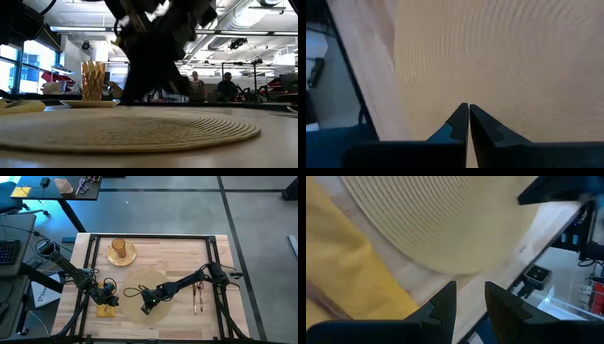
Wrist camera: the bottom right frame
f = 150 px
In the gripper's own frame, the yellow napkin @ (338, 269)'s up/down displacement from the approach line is 0.3 cm up.
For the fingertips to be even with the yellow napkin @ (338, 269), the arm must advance 2.6 cm.
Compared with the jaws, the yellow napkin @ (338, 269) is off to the left.
